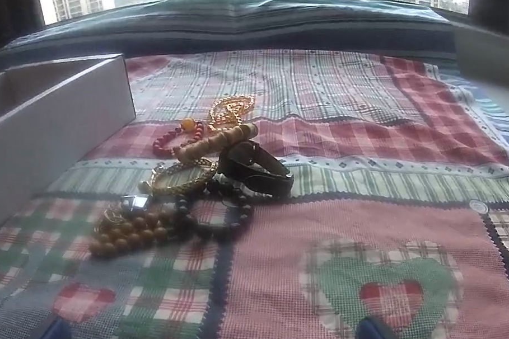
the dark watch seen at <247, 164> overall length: 72 mm
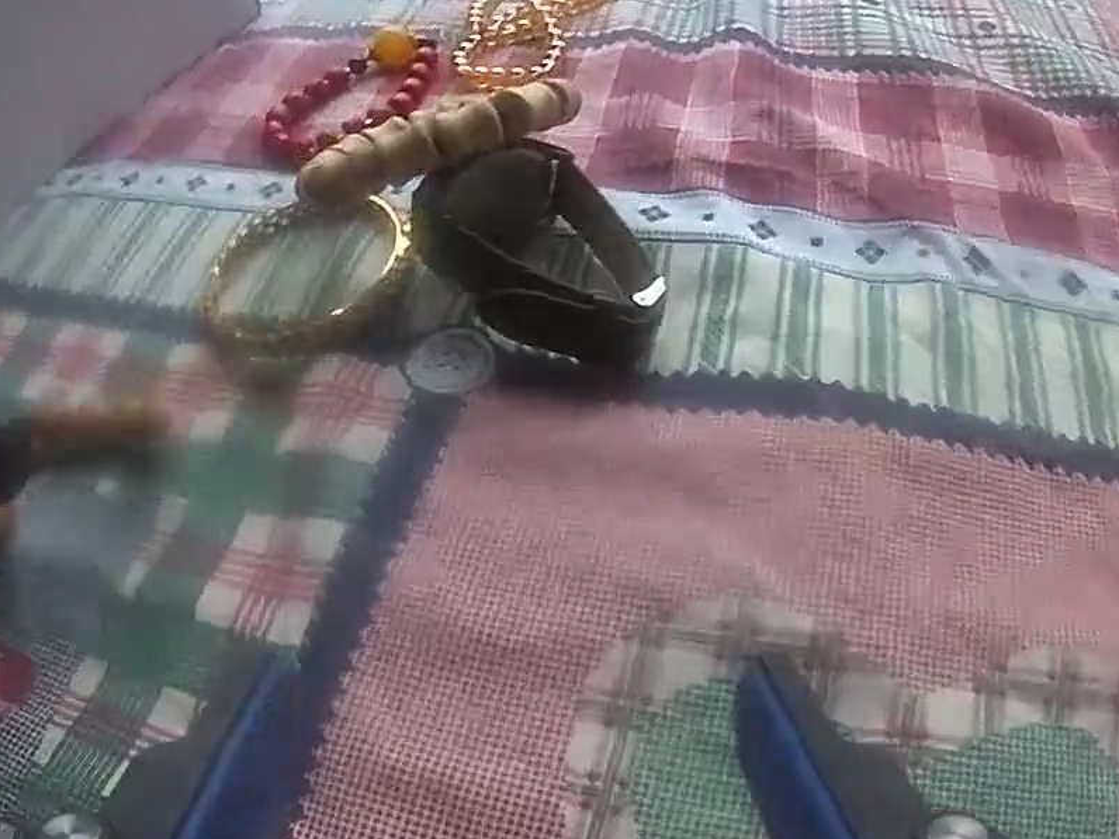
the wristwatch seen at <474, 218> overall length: 69 mm
